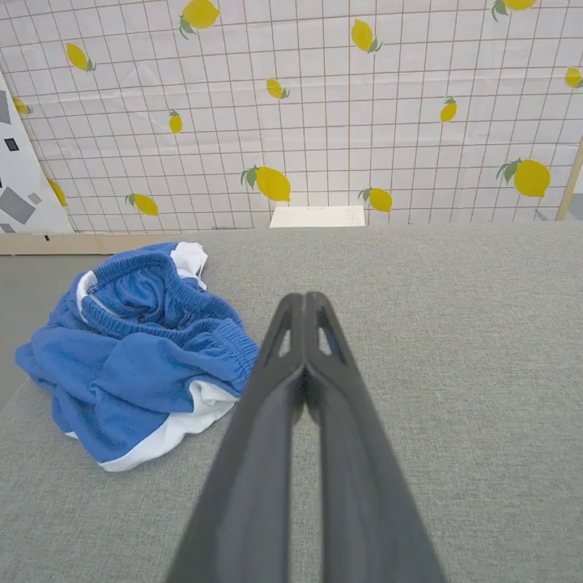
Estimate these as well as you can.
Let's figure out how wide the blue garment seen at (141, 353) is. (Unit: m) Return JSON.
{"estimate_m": 0.137}
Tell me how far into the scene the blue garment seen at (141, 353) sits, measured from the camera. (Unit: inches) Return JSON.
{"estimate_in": 9.9}
